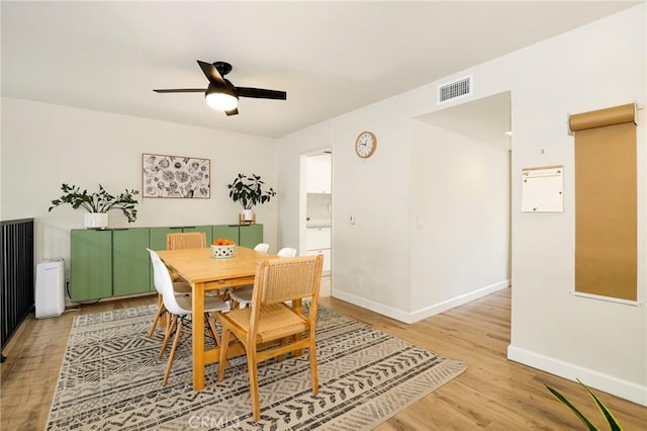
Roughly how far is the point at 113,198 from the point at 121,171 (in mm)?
401

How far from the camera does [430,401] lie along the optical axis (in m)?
2.09

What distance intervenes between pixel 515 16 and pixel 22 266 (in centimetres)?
512

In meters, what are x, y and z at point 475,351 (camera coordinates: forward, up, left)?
(2.80, -1.19, -1.33)

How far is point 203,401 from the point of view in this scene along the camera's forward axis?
6.74 feet

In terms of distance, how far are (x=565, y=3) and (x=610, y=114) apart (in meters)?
0.77

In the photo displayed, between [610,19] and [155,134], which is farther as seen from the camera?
[155,134]

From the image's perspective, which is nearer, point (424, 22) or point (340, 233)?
point (424, 22)

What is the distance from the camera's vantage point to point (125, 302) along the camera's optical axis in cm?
425

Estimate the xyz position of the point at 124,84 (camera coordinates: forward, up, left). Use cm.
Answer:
(329, 135, 204)

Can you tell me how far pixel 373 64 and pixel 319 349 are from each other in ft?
8.36

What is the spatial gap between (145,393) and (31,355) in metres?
1.34

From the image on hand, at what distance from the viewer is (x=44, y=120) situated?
393cm

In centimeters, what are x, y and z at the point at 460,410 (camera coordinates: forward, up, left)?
(200, -121, -86)

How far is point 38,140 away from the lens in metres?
3.90

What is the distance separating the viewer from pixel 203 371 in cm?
219

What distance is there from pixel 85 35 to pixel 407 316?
3784 millimetres

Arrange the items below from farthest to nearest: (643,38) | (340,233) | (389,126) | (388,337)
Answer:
1. (340,233)
2. (389,126)
3. (388,337)
4. (643,38)

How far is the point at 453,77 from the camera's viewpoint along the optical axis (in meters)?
3.06

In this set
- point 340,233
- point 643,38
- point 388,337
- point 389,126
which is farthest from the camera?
point 340,233

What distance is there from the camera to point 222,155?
524cm

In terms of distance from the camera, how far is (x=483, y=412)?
6.48 ft

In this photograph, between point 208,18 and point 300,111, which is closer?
point 208,18
